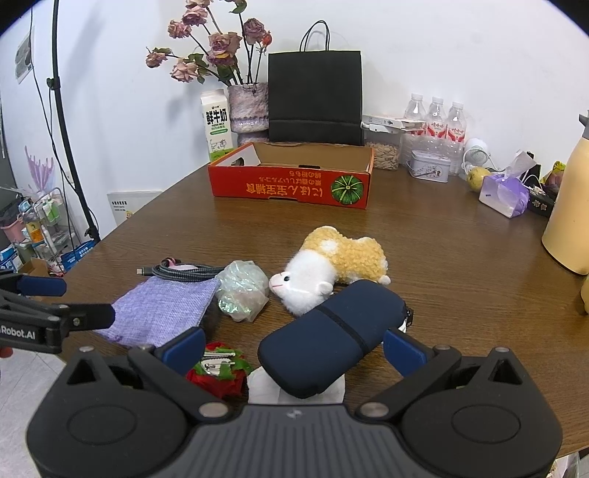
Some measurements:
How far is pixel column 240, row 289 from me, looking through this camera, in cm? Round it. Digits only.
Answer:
27
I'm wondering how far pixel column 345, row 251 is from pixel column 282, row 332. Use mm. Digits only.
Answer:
121
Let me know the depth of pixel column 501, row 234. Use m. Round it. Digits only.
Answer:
0.42
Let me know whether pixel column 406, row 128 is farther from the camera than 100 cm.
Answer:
no
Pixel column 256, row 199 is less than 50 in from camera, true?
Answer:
yes
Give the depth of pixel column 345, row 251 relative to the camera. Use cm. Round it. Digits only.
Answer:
30
